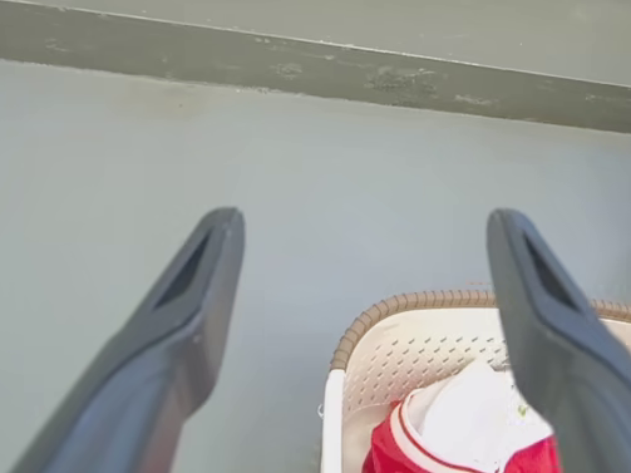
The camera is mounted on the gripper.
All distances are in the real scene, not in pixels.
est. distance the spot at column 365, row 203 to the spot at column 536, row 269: 0.519 meters.
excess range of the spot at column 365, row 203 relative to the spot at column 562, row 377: 0.531 meters.
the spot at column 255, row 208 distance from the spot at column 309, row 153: 0.094 meters.
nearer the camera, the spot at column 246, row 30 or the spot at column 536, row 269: The spot at column 536, row 269.
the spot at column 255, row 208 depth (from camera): 0.581 meters.
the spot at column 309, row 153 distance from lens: 0.633 meters.
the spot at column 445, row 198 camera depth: 0.632 meters.
